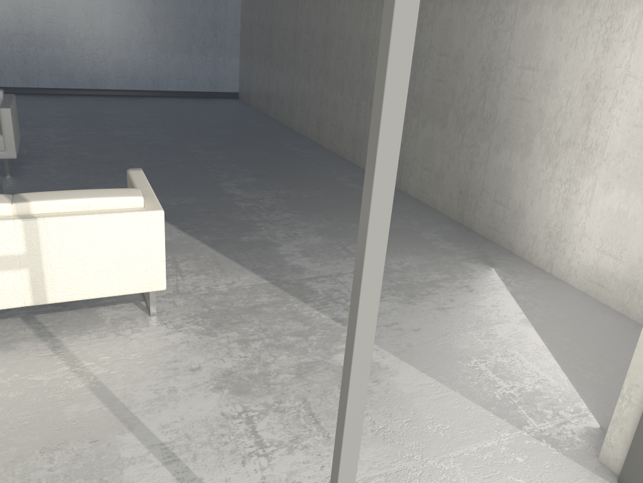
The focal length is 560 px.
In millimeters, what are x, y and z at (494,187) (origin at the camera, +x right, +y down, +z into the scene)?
(1344, -417, 4328)

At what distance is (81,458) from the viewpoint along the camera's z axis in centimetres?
200

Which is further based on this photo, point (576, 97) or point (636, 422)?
point (576, 97)

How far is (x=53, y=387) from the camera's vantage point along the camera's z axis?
2341 mm

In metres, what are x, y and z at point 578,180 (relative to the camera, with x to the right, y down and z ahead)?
(1.67, -0.39, 3.61)

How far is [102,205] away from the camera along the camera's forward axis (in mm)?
2662

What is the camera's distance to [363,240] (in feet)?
3.61

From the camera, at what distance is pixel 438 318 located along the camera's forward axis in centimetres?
316

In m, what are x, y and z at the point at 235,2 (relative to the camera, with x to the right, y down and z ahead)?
(-1.48, -4.12, 9.62)

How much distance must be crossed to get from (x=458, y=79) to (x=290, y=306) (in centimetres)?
259

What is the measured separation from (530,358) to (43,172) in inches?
175

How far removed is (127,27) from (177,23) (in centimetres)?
82

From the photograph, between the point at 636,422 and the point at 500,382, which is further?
the point at 500,382

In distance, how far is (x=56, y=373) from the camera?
2432mm

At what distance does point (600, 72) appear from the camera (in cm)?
340

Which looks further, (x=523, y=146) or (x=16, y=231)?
(x=523, y=146)

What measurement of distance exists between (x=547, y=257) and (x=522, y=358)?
1.29 metres

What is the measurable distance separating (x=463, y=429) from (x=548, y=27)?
9.13 ft

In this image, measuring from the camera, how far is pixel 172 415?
224cm

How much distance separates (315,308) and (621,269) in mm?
1882

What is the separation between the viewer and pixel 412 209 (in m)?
4.98

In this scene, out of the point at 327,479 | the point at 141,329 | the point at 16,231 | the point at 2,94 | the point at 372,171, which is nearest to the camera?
the point at 372,171

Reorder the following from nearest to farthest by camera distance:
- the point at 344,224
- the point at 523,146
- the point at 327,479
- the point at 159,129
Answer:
the point at 327,479, the point at 523,146, the point at 344,224, the point at 159,129
